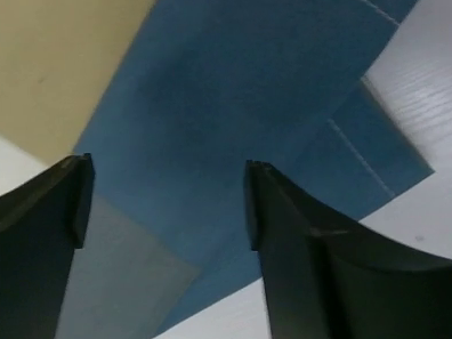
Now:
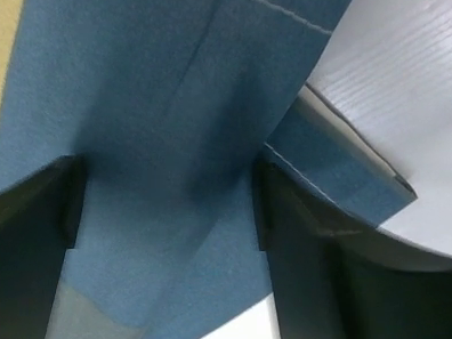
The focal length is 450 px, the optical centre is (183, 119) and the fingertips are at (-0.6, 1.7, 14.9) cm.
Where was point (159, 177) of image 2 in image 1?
[246, 130]
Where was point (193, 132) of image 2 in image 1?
[280, 96]
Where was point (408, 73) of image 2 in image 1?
[435, 79]
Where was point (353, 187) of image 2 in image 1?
[388, 159]
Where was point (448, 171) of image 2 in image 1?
out of view
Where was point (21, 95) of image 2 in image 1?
[144, 49]
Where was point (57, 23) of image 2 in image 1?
out of view
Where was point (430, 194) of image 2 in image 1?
[442, 173]
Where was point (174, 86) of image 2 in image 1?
[272, 55]
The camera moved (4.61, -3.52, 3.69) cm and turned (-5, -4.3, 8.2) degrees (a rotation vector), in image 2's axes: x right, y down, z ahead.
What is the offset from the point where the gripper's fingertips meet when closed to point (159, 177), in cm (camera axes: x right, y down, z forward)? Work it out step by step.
In image 1: (246, 130)
Lens distortion: small
With the camera's turn undone = (246, 130) rotated by (5, 4.3, -8.2) degrees = (279, 79)
Parallax in x = 279 - 159 = 120 px
Pixels from centre = 279 - 183 = 96 px
Depth = (focal length × move right - pixels from centre × move ahead) / parallax = (450 × 4.61 - 96 × 3.69) / 120 = (2074.5 - 354.24) / 120 = 1720.26 / 120 = 14.3 cm
Right of the camera = (x - centre x) × depth / focal length = (159 - 183) × 14.3 / 450 = -0.8 cm
Down from the camera = (y - centre y) × depth / focal length = (177 - 119) × 14.3 / 450 = 1.8 cm
Offset = (right, down, depth) - fingertips = (-0.8, 1.8, 14.3) - (-0.6, 1.7, 14.9) = (-0.2, 0.1, -0.6) cm
Between the fingers? yes
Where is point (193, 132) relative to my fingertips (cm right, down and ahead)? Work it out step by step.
In image 1: (280, 96)
Lens distortion: small
With the camera's turn undone = (280, 96) rotated by (5, 4.3, -8.2) degrees = (310, 39)
Parallax in x = 310 - 193 = 117 px
Pixels from centre = 310 - 183 = 127 px
Depth = (focal length × move right - pixels from centre × move ahead) / parallax = (450 × 4.61 - 127 × 3.69) / 117 = (2074.5 - 468.63) / 117 = 1605.87 / 117 = 13.7 cm
Right of the camera = (x - centre x) × depth / focal length = (193 - 183) × 13.7 / 450 = 0.3 cm
Down from the camera = (y - centre y) × depth / focal length = (132 - 119) × 13.7 / 450 = 0.4 cm
Offset = (right, down, depth) - fingertips = (0.3, 0.4, 13.7) - (-0.6, 1.7, 14.9) = (0.9, -1.3, -1.2) cm
Between the fingers? maybe
